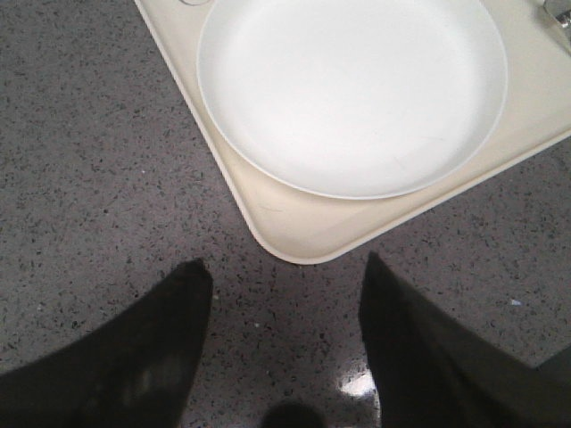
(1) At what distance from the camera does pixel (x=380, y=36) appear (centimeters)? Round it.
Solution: 29cm
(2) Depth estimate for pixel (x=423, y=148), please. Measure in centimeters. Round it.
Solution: 26cm
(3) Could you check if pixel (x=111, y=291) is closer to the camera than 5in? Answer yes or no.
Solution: no
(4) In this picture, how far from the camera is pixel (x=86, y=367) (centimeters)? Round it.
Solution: 7cm
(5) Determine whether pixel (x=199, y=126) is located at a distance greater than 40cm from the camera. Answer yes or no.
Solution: no
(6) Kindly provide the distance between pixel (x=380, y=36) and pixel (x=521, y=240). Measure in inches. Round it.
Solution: 6in
